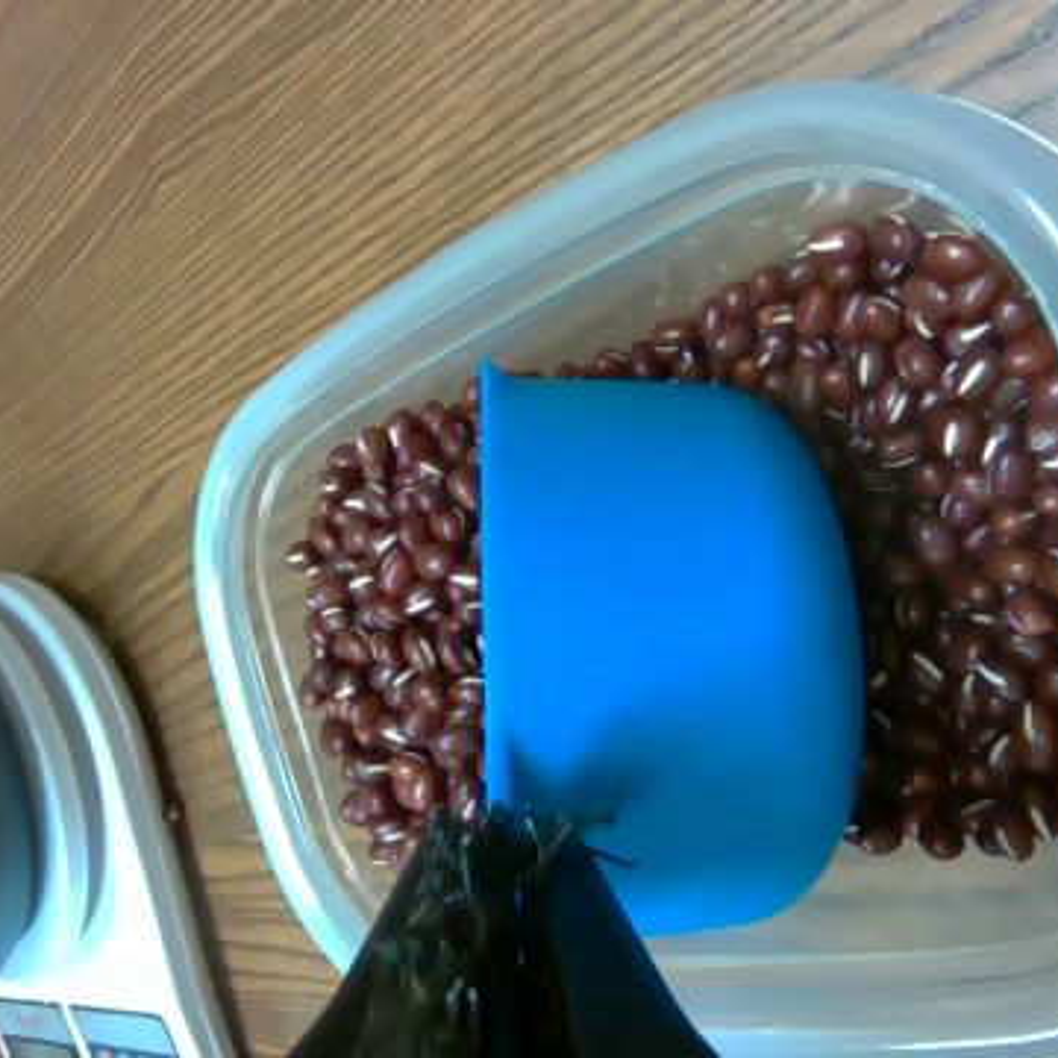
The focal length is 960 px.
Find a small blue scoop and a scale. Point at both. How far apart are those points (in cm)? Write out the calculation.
Small blue scoop: pixel (671, 606), depth ≈ 11.6 cm
Scale: pixel (104, 994), depth ≈ 33.1 cm
Gap across the image ≈ 22.7 cm
Depth gap = 33.1 - 11.6 = 21.5 cm
Straight-line distance = √(gap across the image² + depth gap²) = √(22.7² + 21.5²) = 31.3 cm
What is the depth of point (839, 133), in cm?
10.3
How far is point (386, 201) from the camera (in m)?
0.237
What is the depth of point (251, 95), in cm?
26.1
